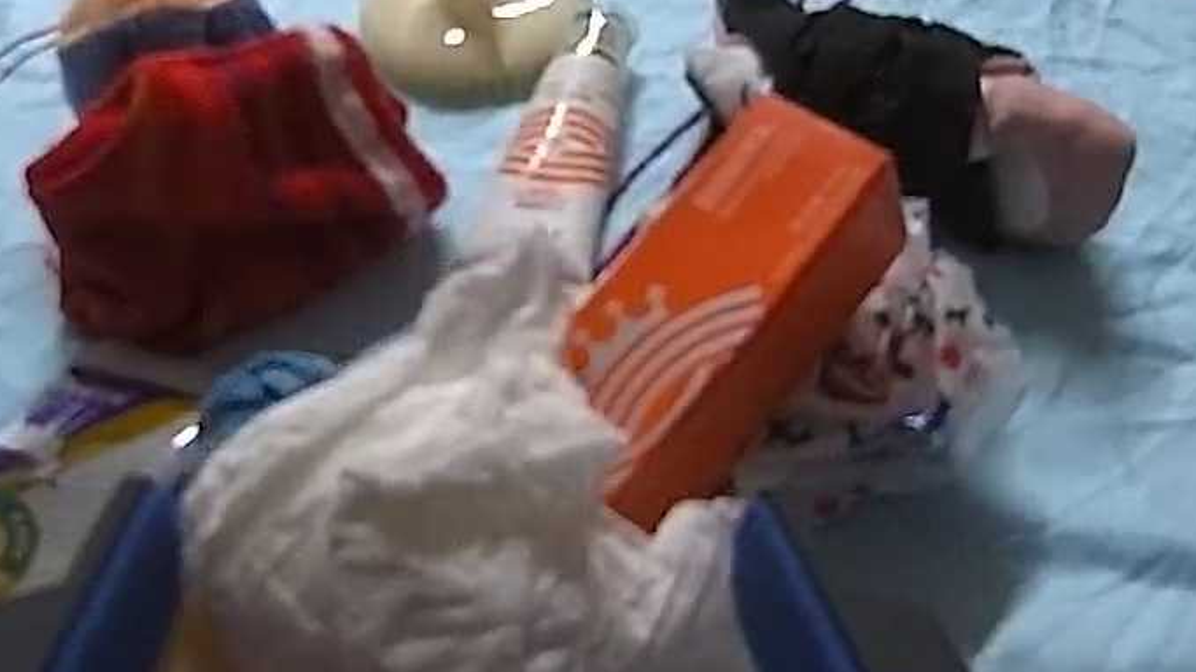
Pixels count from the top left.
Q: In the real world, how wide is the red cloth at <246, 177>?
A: Approximately 3.0 in
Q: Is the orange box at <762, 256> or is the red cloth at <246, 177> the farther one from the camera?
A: The red cloth
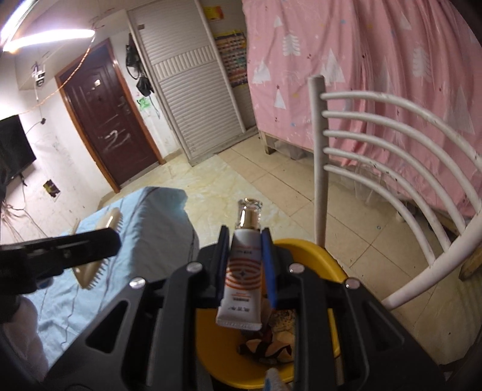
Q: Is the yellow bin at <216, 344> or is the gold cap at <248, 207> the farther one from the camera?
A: The yellow bin
